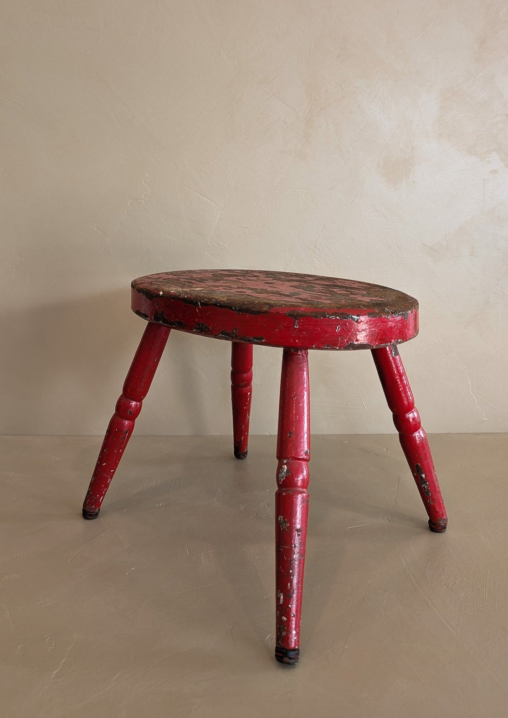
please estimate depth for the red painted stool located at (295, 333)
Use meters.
0.907 meters
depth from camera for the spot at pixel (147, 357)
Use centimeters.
109.4 centimeters
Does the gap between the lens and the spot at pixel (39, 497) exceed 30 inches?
yes
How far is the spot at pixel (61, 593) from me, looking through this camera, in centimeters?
96.7 centimeters
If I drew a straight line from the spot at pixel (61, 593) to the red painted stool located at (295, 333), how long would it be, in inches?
14.2 inches
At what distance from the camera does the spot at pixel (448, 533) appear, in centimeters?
114.0 centimeters
